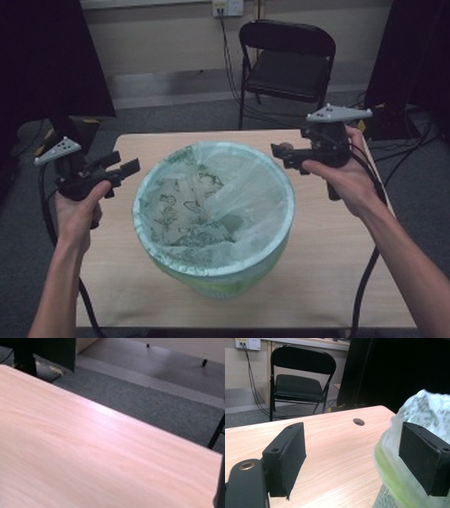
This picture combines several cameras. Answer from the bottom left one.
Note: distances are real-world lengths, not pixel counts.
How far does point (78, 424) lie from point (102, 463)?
0.329ft

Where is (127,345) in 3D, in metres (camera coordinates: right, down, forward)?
(0.101, -0.533, 2.171)

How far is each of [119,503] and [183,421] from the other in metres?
1.217

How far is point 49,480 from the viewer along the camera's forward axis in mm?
428

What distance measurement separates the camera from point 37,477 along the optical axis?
431mm

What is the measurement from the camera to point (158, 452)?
0.485 m

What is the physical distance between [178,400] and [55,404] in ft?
4.008

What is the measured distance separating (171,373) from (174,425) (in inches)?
18.74

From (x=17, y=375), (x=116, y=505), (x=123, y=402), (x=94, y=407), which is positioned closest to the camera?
(x=116, y=505)

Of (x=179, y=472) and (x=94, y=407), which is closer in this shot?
(x=179, y=472)

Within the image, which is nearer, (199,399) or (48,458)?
(48,458)

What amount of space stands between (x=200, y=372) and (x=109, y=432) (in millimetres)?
1541

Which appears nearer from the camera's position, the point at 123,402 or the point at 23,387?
the point at 23,387

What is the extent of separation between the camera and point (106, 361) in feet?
6.551

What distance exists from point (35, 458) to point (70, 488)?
8.3 cm

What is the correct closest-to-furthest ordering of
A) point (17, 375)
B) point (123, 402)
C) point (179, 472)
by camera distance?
point (179, 472), point (17, 375), point (123, 402)

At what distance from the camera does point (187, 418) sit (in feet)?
5.196

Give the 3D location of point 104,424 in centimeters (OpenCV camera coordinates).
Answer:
(-1.6, 0.3, 53.1)

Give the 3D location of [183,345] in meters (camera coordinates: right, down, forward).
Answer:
(0.350, -0.382, 1.587)

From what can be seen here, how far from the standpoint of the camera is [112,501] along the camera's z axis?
408mm

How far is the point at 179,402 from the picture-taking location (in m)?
1.690

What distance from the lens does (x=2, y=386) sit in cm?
60.8

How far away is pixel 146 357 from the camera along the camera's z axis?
2053 millimetres
